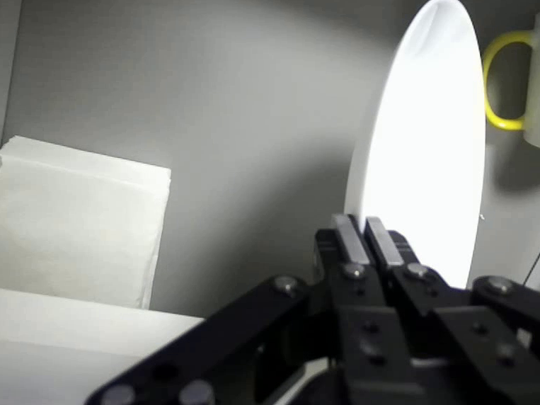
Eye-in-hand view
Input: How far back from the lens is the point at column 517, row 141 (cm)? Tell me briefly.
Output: Somewhere near 42.1 cm.
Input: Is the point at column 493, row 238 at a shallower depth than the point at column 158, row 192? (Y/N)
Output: N
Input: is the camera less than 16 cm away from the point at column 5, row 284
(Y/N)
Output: N
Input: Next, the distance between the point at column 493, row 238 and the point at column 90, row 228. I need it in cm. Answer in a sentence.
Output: The distance is about 35.6 cm.
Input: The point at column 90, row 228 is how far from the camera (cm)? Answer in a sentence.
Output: It's 32.5 cm away.
